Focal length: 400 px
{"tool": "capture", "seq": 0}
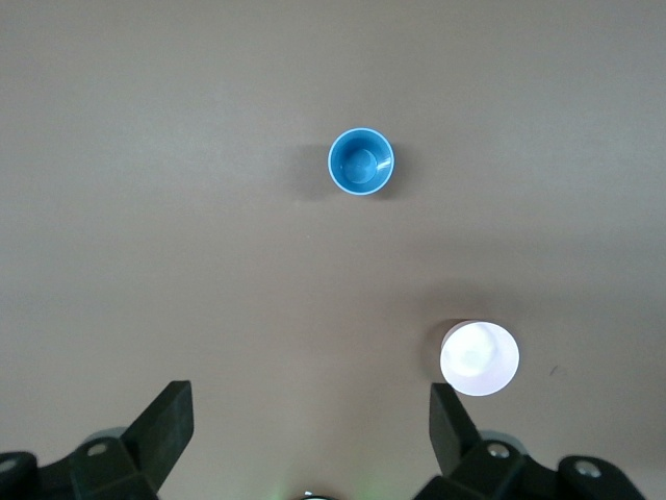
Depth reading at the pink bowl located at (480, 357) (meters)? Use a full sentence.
Along the camera's viewing axis, the pink bowl located at (480, 357) is 0.629 meters out.
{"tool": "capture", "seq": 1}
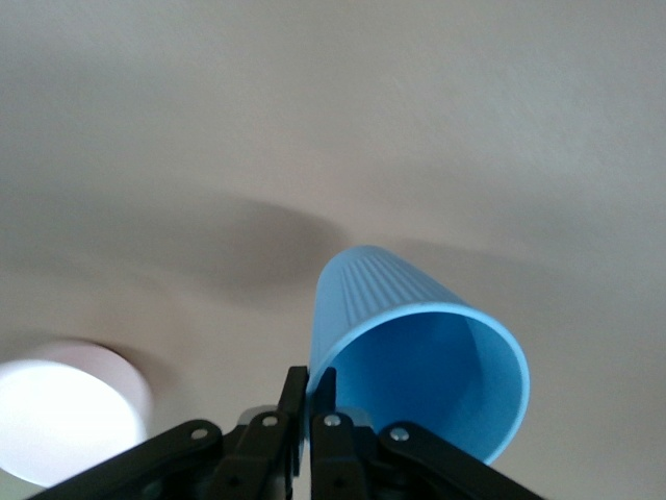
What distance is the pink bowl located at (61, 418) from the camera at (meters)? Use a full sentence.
From the viewpoint of this photo, the pink bowl located at (61, 418) is 0.310 meters away.
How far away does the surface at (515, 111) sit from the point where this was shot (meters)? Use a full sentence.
The distance from the camera to the surface at (515, 111) is 0.264 meters.
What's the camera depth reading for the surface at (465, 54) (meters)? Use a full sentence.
The estimated depth of the surface at (465, 54) from the camera is 0.251 meters.
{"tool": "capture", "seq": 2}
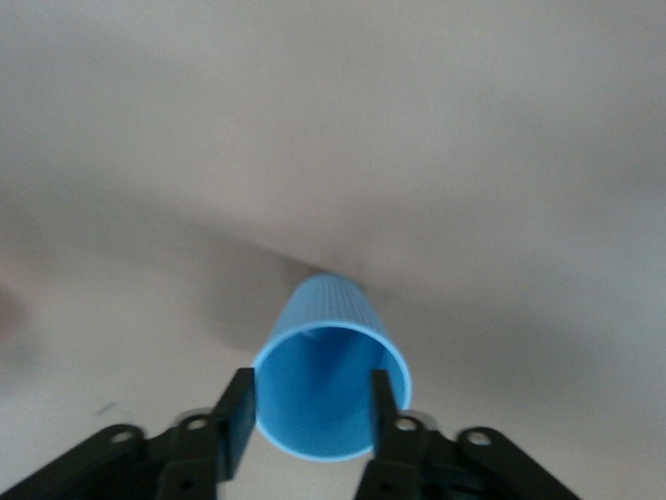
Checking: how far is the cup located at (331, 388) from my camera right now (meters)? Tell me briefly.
The cup located at (331, 388) sits 0.247 meters from the camera.
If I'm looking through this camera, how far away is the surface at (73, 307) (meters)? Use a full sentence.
Measured from the camera, the surface at (73, 307) is 0.284 meters away.
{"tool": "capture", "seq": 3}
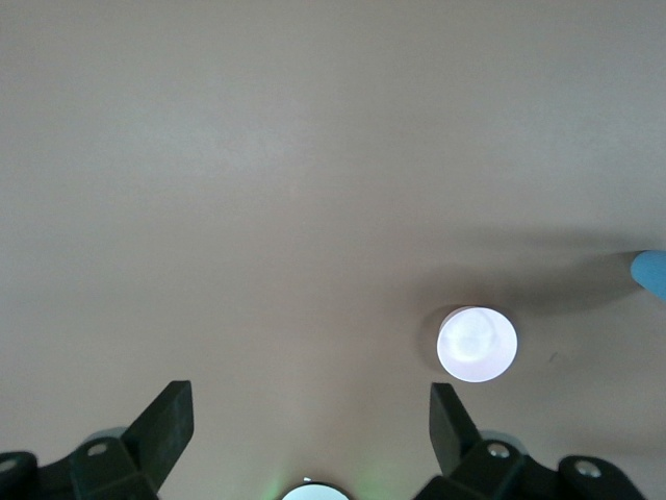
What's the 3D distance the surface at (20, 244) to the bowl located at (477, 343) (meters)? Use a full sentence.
Measured in 3D, the distance from the surface at (20, 244) to the bowl located at (477, 343) is 0.749 meters.
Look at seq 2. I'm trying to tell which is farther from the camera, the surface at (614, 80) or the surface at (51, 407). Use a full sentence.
Of the surface at (614, 80) and the surface at (51, 407), the one farther from the camera is the surface at (51, 407).
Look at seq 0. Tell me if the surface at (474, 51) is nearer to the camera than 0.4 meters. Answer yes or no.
no
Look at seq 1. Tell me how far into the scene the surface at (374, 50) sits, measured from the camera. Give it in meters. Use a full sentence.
Along the camera's viewing axis, the surface at (374, 50) is 0.248 meters out.
